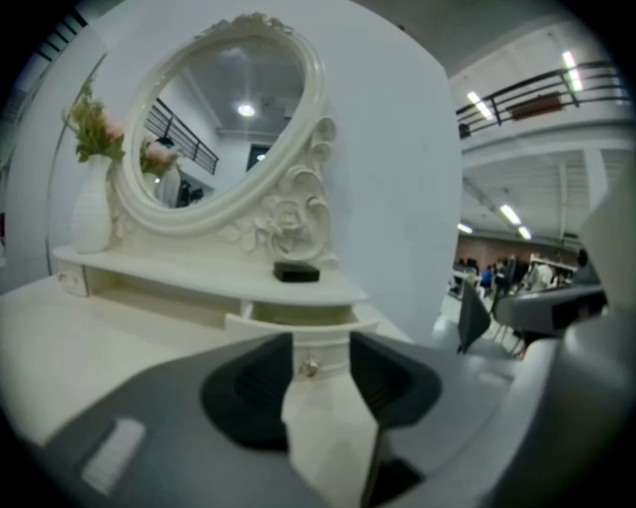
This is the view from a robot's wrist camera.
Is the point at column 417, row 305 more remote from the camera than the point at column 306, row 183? Yes
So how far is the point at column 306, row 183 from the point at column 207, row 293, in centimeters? 25 cm
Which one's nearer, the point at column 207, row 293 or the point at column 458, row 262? The point at column 207, row 293
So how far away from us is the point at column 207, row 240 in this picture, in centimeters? 27 cm
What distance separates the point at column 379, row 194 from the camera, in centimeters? 39 cm
